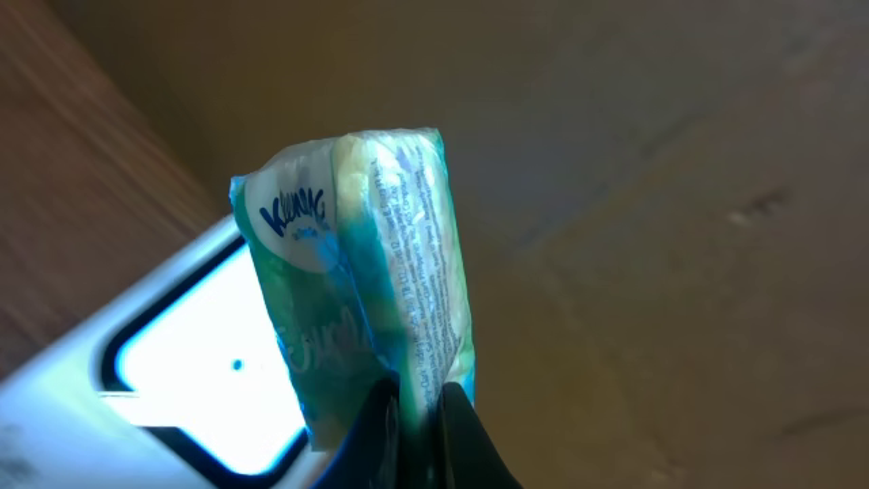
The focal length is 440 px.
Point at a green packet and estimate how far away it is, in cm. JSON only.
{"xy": [342, 209], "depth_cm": 7.8}
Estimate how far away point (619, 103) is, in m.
0.187
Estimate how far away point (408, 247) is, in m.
0.082
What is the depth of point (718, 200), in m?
0.184
